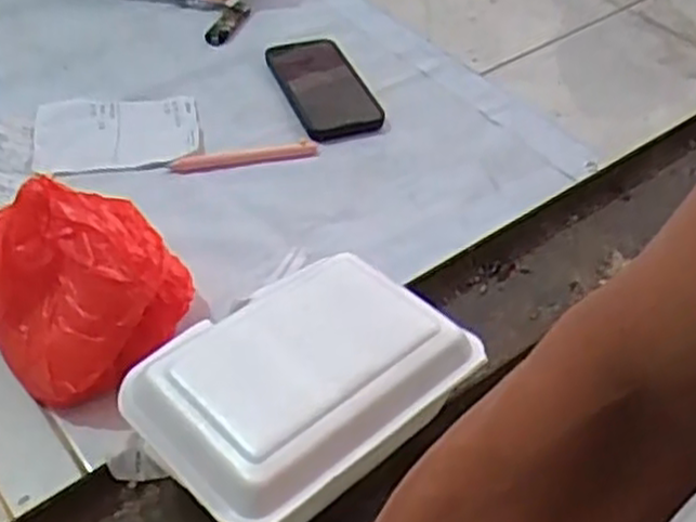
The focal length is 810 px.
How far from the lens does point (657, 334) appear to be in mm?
270

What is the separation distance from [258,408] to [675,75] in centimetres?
67.2

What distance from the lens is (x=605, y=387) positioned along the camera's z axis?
0.907ft

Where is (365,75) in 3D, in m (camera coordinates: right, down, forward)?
(0.019, -0.200, 0.877)

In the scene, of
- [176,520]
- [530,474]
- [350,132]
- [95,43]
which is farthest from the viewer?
[95,43]

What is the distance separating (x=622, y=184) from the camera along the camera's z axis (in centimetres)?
69.0

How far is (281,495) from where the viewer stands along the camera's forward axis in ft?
1.287

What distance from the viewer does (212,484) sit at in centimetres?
39.3

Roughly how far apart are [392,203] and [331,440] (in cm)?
33.3

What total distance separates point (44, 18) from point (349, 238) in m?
0.488

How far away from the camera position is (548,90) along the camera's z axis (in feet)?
2.786

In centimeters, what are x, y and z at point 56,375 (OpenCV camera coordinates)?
(-19.6, 7.7, 53.9)

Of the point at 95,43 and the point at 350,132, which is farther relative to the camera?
the point at 95,43

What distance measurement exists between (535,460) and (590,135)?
0.594 m

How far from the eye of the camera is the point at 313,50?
0.864 meters

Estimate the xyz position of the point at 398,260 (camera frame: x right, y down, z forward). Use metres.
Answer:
(0.041, 0.000, 0.652)

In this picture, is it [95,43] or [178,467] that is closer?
[178,467]

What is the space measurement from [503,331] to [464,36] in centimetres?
42.3

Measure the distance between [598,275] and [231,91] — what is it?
1.376 feet

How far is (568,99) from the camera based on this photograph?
83.4cm

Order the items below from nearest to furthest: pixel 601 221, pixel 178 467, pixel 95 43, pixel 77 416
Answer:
1. pixel 178 467
2. pixel 77 416
3. pixel 601 221
4. pixel 95 43

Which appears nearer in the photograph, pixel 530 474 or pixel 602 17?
pixel 530 474

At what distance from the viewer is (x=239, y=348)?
445 millimetres
